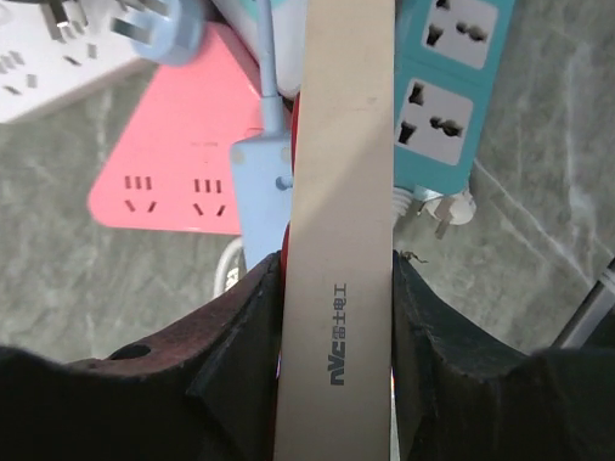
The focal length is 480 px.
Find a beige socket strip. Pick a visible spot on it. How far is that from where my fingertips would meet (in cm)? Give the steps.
Where the fingertips would meet: pixel (336, 267), depth ≈ 14.9 cm
Beige socket strip: pixel (332, 450), depth ≈ 11.5 cm
Ahead = object depth - fingertip depth = 11.5 - 14.9 = -3.4 cm
Right of the fingertips ≈ 0.0 cm
Down from the fingertips ≈ 4.0 cm
Distance = √(ahead² + right² + down²) = √((-3.4)² + 0.0² + 4.0²) = 5.2 cm
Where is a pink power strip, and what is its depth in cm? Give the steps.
Location: (164, 180)
Opposite edges: (161, 229), (198, 56)
Span in the image = √((198 - 161)² + (229 - 56)²) = 177 px
Real span ≈ 10.2 cm
Distance = focal length · real span / span in the image = 480 · 10.2 / 177 = 27.7 cm
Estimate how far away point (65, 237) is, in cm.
31.9
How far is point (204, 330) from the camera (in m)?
0.089
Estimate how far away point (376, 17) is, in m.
0.150
